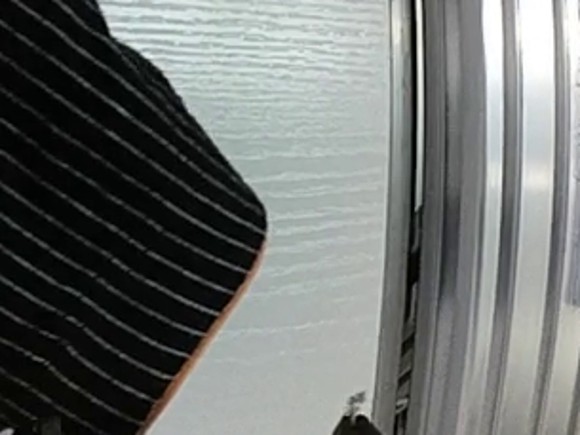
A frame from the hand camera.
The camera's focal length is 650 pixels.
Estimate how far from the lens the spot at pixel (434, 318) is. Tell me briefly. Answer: Maybe 21.1cm.
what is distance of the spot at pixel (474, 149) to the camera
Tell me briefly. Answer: About 20.3cm from the camera.
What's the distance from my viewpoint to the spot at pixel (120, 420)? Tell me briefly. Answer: It's about 13.4cm away.
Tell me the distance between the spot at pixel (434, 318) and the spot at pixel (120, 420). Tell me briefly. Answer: Best guess: 11.4cm.
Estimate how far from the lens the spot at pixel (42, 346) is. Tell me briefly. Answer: Around 12.6cm.
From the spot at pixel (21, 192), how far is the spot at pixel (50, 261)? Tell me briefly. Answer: approx 1.5cm
